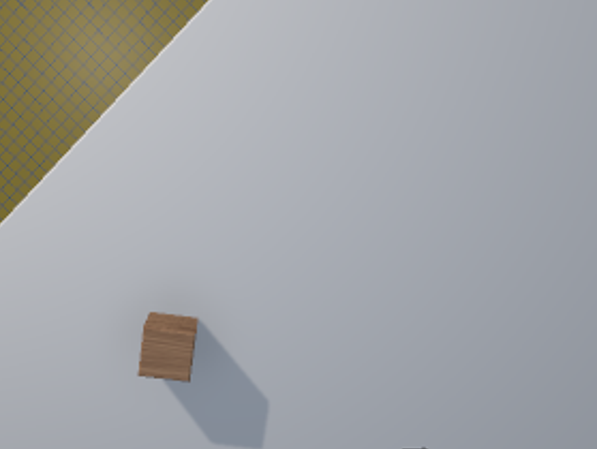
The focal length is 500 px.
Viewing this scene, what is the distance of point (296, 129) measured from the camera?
0.365 metres

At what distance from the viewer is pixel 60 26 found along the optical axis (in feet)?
3.837

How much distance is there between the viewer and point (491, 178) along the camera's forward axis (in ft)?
1.291

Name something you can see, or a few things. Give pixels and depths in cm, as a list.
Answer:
- cube (167,347): 33.0 cm

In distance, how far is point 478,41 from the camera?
1.246 feet

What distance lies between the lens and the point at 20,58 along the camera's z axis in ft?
3.805

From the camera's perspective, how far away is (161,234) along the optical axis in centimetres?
35.6

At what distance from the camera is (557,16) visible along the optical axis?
1.270 feet
